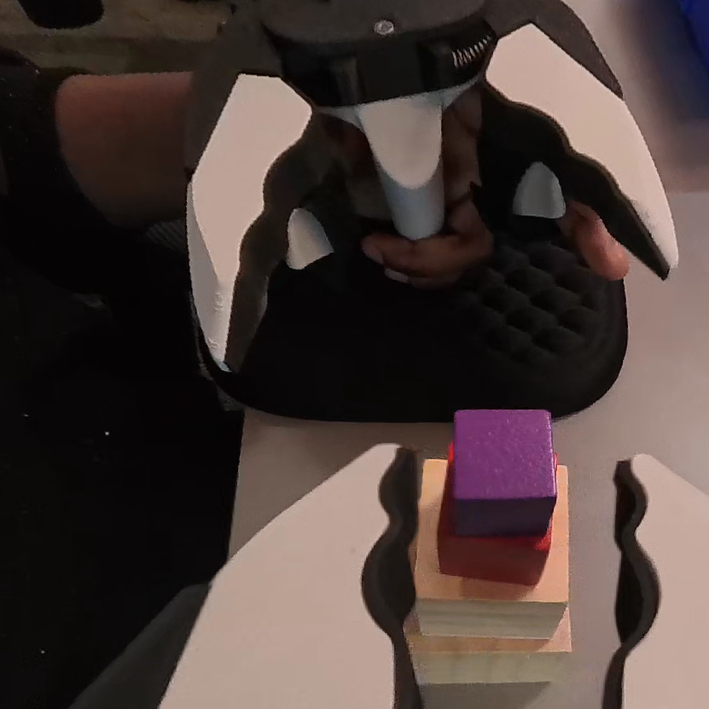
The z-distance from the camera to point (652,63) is 0.416 metres.
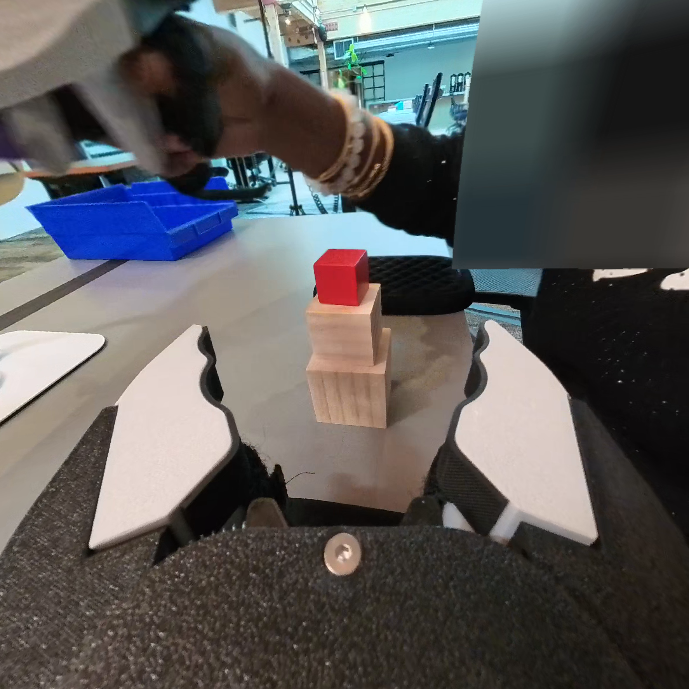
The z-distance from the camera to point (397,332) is 0.311 metres.
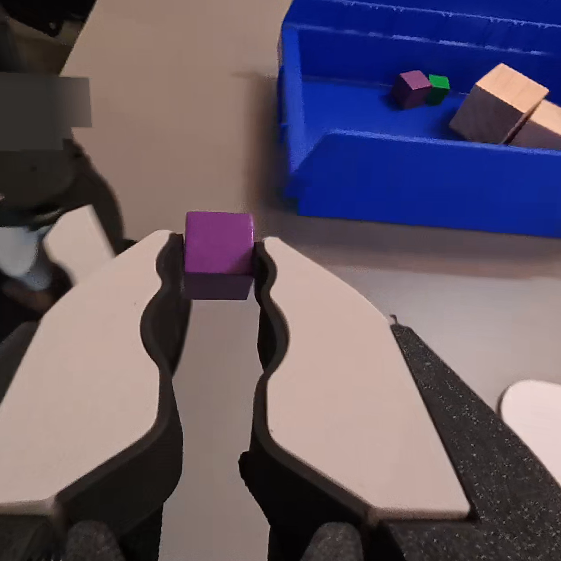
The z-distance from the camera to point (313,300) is 0.102 metres.
